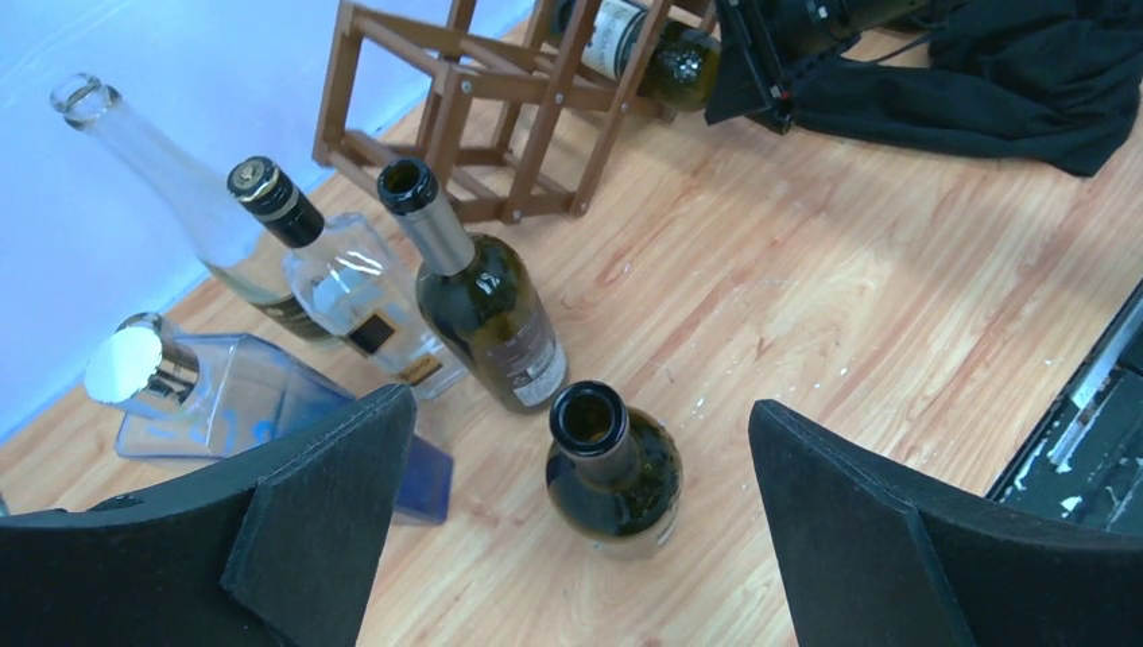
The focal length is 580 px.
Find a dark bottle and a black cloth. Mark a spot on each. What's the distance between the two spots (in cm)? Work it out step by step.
Dark bottle: at (612, 454), depth ≈ 22.2 cm
Black cloth: at (1026, 90), depth ≈ 54.2 cm
Offset across the image ≈ 49.0 cm
Depth offset = 54.2 − 22.2 = 32.0 cm
Straight-line distance = √(offset across the image² + depth offset²) = √(49.0² + 32.0²) = 58.5 cm
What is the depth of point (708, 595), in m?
0.45
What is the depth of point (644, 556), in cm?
45.8
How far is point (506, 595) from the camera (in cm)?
46.6
